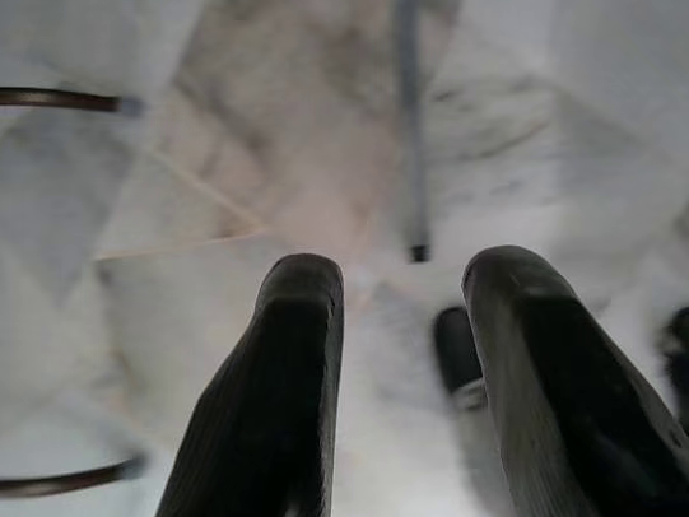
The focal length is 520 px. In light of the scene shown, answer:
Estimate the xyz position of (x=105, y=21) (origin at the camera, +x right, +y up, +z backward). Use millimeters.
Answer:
(-363, 361, -779)

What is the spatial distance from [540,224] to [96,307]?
2.003 ft

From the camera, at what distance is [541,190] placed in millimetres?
614

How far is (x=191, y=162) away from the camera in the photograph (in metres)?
0.675

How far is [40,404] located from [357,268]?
20.35 inches

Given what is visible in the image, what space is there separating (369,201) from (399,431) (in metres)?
0.291

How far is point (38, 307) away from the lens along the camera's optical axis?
0.777 meters

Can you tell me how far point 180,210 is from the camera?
2.230 feet

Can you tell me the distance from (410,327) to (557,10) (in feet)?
1.422

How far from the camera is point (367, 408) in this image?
0.652 metres

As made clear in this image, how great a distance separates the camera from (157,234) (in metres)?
0.691

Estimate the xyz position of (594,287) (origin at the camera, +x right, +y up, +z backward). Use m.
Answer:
(0.306, -0.035, -0.610)

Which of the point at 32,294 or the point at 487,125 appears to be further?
the point at 32,294

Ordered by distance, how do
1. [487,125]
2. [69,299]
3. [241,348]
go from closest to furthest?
[241,348] < [487,125] < [69,299]

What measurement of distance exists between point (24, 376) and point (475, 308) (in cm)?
86.1

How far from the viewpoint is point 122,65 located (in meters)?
0.746

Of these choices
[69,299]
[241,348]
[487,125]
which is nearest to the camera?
[241,348]

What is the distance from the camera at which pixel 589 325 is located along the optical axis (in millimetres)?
70

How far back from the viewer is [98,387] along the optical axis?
28.93 inches

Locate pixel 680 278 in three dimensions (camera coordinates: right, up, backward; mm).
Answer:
(408, -24, -595)

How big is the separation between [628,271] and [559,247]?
0.088 m

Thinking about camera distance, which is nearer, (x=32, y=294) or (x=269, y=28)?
(x=269, y=28)
